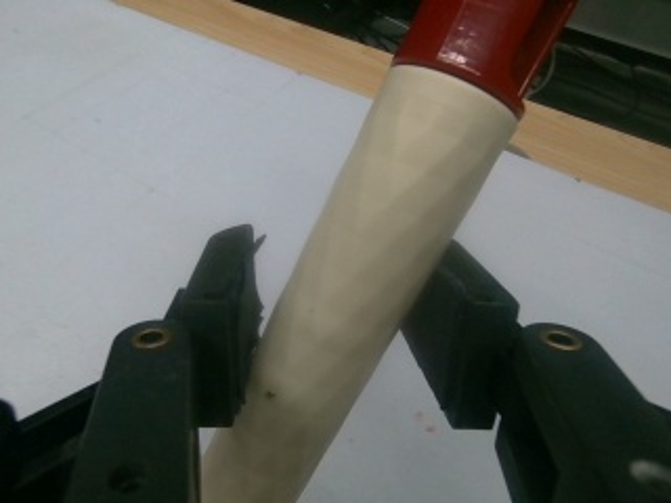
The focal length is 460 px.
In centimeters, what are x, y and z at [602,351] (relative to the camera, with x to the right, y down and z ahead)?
(3.9, 1.5, 7.0)

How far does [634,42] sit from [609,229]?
54.52 inches

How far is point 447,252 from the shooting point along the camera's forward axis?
0.301 ft

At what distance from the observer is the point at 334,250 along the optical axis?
0.081 m

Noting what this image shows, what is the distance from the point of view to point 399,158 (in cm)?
7.6

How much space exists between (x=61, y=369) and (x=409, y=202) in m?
0.178

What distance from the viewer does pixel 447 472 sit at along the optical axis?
0.578 feet

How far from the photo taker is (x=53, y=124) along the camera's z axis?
28.3 cm

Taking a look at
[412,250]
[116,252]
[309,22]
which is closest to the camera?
[412,250]

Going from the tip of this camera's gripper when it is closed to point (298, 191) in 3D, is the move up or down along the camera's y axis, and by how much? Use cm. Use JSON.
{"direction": "up", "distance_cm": 4.1}

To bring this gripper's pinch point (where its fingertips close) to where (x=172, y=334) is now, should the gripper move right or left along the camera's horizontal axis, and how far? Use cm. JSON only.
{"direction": "left", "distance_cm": 2.4}

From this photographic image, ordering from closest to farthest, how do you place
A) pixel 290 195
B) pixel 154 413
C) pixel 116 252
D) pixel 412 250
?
pixel 154 413
pixel 412 250
pixel 116 252
pixel 290 195

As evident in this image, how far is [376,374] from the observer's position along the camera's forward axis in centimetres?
19.8

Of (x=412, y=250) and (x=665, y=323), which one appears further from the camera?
(x=665, y=323)

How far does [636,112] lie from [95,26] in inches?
67.55

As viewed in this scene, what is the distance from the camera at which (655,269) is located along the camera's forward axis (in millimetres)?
249

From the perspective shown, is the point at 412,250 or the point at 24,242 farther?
the point at 24,242

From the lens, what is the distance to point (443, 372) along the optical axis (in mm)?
82

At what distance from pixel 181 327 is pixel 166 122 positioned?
25.7 centimetres

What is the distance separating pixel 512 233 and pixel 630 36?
1413 mm

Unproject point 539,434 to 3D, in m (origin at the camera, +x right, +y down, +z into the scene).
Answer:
(0.027, 0.025, 0.064)

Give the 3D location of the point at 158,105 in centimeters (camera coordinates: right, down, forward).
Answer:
(-12.2, -10.1, 30.3)

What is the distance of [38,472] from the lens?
5.7cm

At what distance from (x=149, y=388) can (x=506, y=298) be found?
0.187 feet

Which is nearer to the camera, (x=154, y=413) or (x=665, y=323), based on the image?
(x=154, y=413)

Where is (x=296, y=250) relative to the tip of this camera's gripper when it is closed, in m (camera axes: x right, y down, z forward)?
(-0.019, -0.007, 0.123)

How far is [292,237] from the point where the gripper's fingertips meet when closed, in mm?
130
